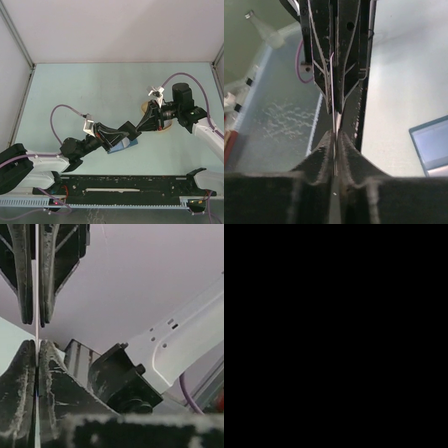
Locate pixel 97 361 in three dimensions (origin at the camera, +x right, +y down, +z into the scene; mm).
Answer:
(-22, 33, 489)

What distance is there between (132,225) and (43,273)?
1.865ft

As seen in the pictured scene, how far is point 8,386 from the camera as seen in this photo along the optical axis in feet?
0.303

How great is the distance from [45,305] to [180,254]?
0.601 metres

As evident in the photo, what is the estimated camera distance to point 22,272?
0.554 ft

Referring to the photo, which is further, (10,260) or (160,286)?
(160,286)

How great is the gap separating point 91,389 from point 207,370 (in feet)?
1.316

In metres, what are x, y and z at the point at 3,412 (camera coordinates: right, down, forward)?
(-0.023, 0.016, 0.076)

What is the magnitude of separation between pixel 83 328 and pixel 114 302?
0.291 feet

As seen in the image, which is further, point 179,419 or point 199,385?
point 199,385

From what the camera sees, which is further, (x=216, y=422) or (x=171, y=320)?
(x=171, y=320)

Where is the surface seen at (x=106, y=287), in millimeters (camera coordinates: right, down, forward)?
(-14, -101, 754)

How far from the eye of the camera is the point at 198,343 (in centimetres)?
44.7

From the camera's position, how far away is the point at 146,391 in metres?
0.449

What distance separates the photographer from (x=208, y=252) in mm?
730

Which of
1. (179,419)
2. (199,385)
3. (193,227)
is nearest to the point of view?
(179,419)

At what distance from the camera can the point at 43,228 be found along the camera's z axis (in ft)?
0.570

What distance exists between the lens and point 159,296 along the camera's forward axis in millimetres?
767

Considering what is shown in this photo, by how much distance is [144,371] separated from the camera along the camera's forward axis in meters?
0.445

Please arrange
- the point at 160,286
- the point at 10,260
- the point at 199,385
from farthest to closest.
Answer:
the point at 199,385 → the point at 160,286 → the point at 10,260

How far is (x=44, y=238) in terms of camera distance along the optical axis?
17.2 centimetres

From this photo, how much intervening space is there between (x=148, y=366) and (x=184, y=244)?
364 millimetres

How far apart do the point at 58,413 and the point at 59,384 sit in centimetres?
2.0
